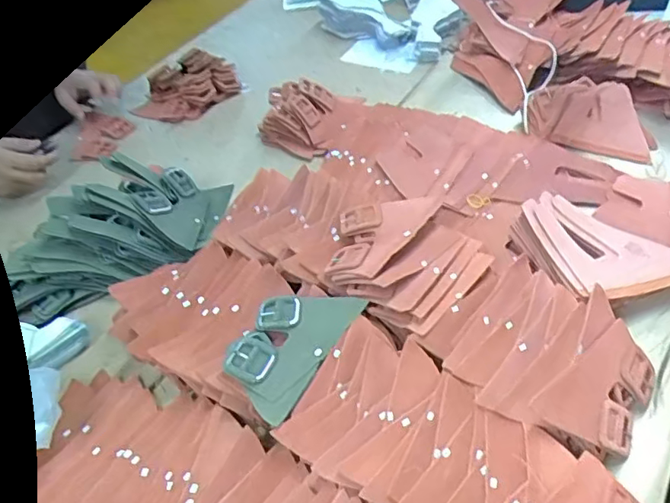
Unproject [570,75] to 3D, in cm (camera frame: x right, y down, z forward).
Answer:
(40.5, -30.2, 98.4)

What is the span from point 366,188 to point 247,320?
0.286 metres

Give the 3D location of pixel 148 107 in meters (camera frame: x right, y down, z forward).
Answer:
(-0.332, -0.257, 1.020)

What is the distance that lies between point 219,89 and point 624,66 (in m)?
0.679

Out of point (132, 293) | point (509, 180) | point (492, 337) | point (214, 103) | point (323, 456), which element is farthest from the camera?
point (214, 103)

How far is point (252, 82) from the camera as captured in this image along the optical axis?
3.870 ft

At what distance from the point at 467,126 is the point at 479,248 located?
0.898 ft

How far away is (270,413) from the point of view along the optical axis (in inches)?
21.96

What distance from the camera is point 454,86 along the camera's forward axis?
3.412 ft

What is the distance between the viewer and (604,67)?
3.152 ft

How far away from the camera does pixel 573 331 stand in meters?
0.595

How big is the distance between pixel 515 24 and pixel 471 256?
54.0cm

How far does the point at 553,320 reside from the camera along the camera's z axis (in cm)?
60.8

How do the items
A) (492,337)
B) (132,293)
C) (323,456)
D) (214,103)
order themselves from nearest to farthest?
(323,456) < (492,337) < (132,293) < (214,103)

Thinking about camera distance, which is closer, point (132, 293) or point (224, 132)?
point (132, 293)

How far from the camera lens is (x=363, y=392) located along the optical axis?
56.6cm

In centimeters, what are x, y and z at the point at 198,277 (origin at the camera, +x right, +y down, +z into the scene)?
(-16.5, 3.1, 69.0)

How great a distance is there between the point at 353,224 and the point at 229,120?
1.397 feet

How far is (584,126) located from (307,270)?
1.648ft

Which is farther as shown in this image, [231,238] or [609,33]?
[609,33]

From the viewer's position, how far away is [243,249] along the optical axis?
695 mm

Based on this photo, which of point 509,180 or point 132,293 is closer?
point 132,293

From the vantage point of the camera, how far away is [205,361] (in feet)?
2.033
